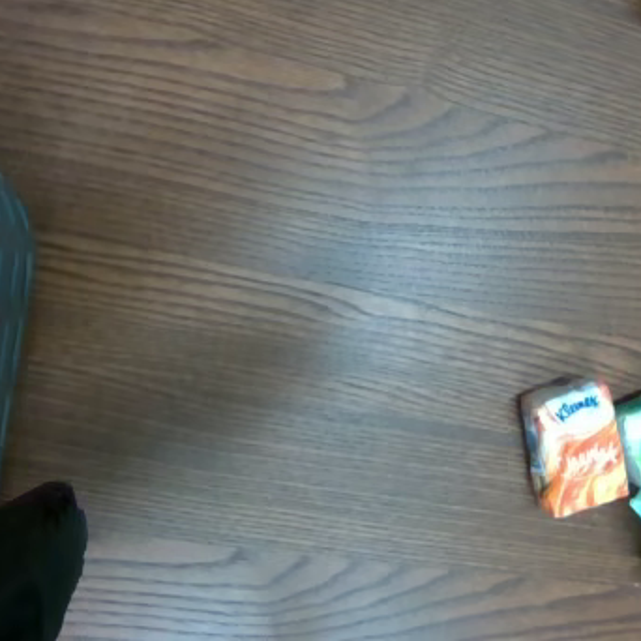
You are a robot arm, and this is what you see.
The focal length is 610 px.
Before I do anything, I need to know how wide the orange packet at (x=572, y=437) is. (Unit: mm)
54 millimeters
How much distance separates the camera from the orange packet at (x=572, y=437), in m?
0.362 meters
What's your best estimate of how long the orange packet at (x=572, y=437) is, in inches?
3.1 inches
